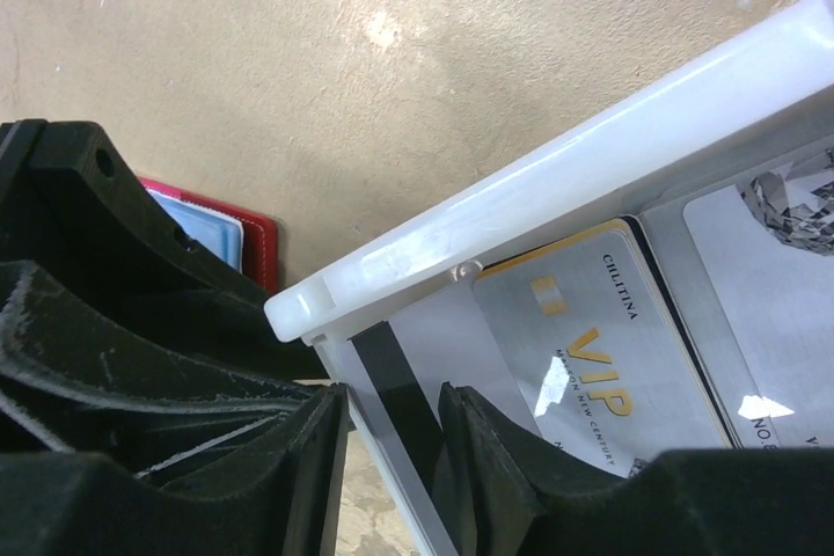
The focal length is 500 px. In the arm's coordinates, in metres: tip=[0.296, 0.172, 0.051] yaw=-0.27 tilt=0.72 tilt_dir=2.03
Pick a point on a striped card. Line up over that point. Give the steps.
Striped card: at (395, 360)
Spot straight below the gripper: (397, 374)
Offset right in the picture ≈ 0.001 m
Offset up in the picture ≈ 0.007 m
Picture right, in the arm's axes = (cos(yaw), sin(yaw)) = (cos(-0.27), sin(-0.27)) = (0.964, -0.267)
Picture up, in the arm's axes = (-sin(yaw), cos(yaw)) = (0.267, 0.964)
Move = offset right × picture right + offset up × picture up = 0.001 × (0.964, -0.267) + 0.007 × (0.267, 0.964) = (0.003, 0.006) m
New position = tip + move = (0.296, 0.172) + (0.003, 0.006) = (0.299, 0.178) m
Distance to move = √(0.003² + 0.006²) = 0.007 m
Lined up to begin with (within 0.02 m)? 0.007 < 0.02, so yes
